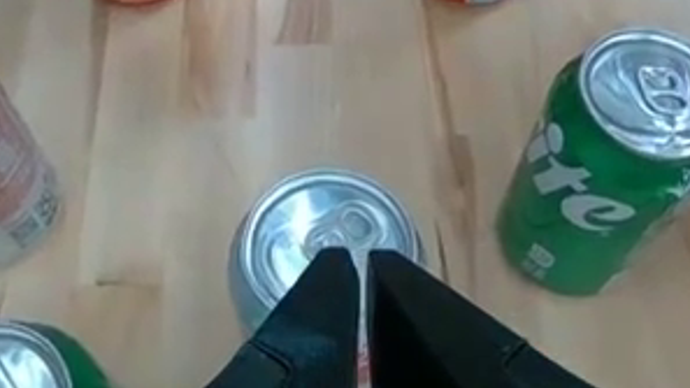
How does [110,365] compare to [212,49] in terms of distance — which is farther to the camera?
[212,49]

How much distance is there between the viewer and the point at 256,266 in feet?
0.77

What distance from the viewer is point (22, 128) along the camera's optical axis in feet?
1.06

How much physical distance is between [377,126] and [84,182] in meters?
0.15

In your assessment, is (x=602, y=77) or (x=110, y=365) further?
(x=110, y=365)

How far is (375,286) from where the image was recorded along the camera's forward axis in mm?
95

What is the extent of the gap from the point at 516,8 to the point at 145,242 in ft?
0.82

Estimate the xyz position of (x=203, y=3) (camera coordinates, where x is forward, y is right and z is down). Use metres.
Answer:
(0.441, -0.085, -0.114)

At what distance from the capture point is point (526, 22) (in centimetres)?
43.8

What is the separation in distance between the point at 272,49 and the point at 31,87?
13.7cm

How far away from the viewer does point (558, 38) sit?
433 millimetres

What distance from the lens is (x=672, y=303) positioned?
359 millimetres

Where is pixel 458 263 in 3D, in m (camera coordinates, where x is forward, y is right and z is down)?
(0.366, 0.054, 0.033)

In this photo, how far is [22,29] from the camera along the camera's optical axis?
1.411ft

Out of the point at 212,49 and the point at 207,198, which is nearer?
the point at 207,198

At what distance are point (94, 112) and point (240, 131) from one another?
8.2 centimetres

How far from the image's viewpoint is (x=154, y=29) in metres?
0.43

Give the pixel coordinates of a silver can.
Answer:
(319,240)
